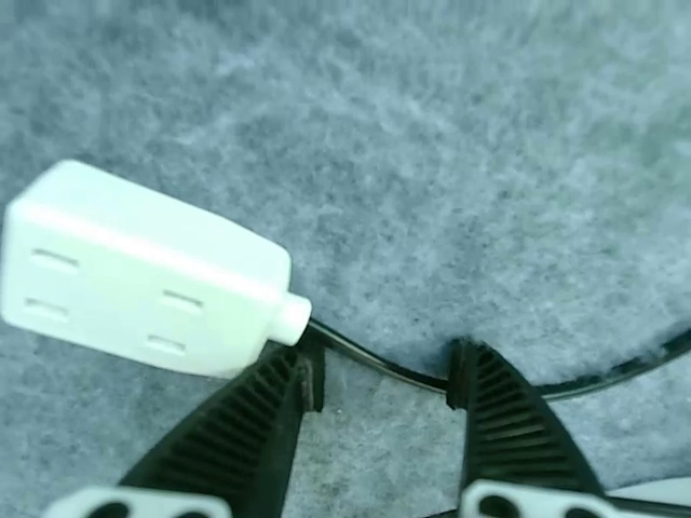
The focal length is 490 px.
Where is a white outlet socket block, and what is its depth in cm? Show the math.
Pixel: (141, 285)
Endpoints: (130, 358), (175, 199)
Size in the image = sqrt((175 - 130)^2 + (358 - 199)^2) = 165 px
Real size ≈ 3.3 cm
Depth = focal length * real size / size in the image = 490 * 3.3 / 165 = 9.8 cm
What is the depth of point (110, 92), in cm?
9.2
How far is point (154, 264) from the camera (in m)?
0.087
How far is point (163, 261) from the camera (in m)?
0.087
